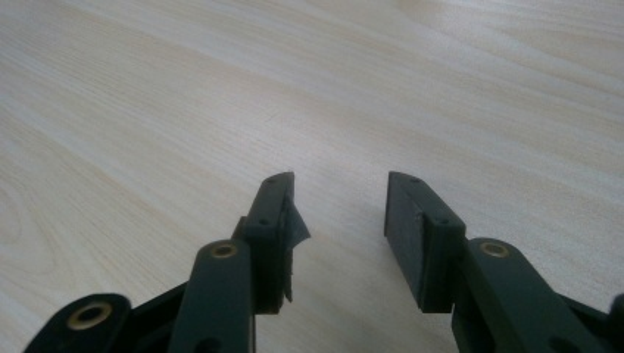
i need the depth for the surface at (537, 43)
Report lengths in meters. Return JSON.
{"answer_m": 0.145}
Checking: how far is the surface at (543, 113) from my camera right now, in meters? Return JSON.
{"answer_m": 0.132}
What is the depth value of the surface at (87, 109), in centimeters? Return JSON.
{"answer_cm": 18.1}
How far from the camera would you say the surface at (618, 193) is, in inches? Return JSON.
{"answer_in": 4.6}
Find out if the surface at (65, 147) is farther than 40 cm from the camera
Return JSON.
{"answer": false}
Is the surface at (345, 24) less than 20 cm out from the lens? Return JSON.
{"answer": true}
